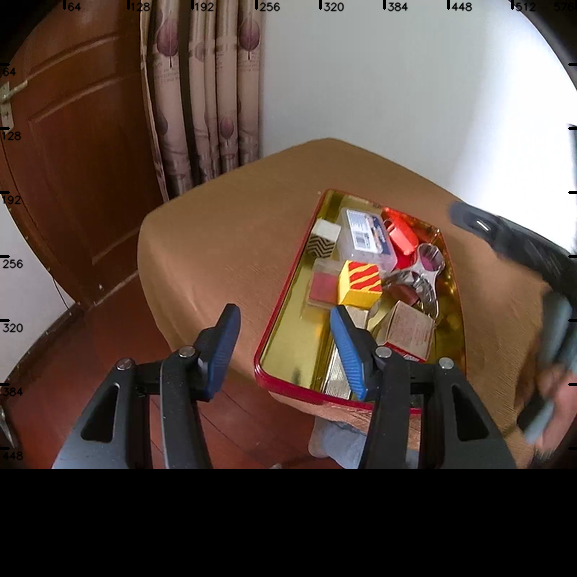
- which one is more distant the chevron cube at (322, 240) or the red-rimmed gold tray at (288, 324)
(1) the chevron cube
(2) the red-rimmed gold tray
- 1
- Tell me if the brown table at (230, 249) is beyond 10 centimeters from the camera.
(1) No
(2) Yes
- 2
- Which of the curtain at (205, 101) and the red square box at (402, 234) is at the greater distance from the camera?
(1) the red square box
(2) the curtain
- 2
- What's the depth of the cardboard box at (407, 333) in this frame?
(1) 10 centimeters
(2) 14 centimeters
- 2
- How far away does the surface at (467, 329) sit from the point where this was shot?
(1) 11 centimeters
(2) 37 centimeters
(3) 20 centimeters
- 3
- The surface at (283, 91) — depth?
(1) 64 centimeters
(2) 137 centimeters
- 1
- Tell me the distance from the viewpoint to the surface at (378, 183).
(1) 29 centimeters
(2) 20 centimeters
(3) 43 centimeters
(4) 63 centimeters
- 3
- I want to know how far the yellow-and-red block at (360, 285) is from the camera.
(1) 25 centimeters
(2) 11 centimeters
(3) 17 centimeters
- 3
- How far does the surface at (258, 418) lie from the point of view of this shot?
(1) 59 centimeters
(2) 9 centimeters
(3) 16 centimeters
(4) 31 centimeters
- 1
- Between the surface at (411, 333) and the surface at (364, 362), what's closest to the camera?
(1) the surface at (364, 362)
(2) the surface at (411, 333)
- 1
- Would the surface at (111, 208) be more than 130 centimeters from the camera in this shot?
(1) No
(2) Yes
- 1
